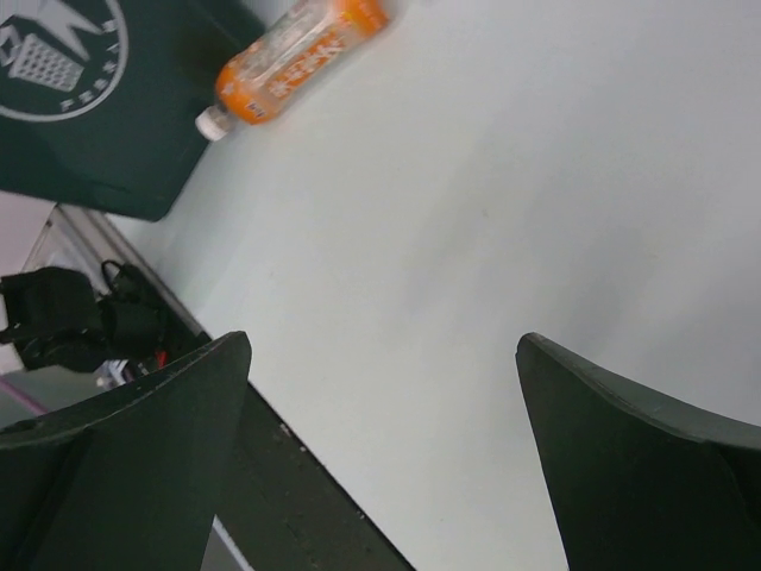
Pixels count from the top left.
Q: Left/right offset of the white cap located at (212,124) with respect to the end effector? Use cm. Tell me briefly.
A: Just about 17.5 cm left.
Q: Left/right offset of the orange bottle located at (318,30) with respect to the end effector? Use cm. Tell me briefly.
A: Just about 5.9 cm left.
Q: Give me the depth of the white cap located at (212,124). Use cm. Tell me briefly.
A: Estimated at 47.0 cm.
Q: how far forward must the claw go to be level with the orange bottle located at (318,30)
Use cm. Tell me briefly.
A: The orange bottle located at (318,30): 35.1 cm.
